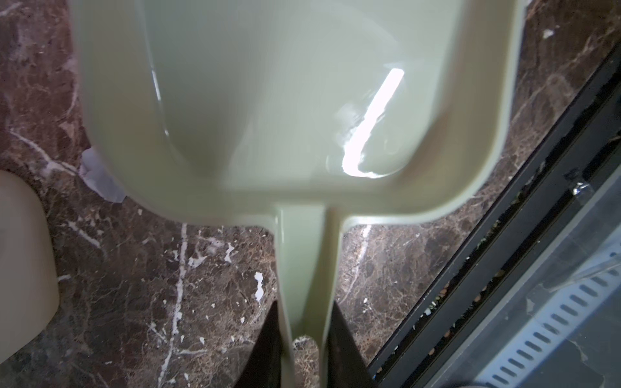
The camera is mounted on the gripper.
Of the surface at (111,279) and the surface at (297,299), which is a longer way from the camera?
the surface at (111,279)

Looking from the camera, how much further away is the surface at (228,317) than the surface at (527,148), in millimeters?
57 millimeters

Between the surface at (543,176) and the surface at (371,336), which is at greater depth?
the surface at (371,336)

How much distance separates the camera from the surface at (562,226), in millimeters?
181 millimeters

Give me the direct distance from the surface at (527,148) to the surface at (111,279). Answer in millimeters.
407 millimeters

Next, the distance between the surface at (228,317) and the surface at (297,299). Answer in millimeters.
199 millimeters

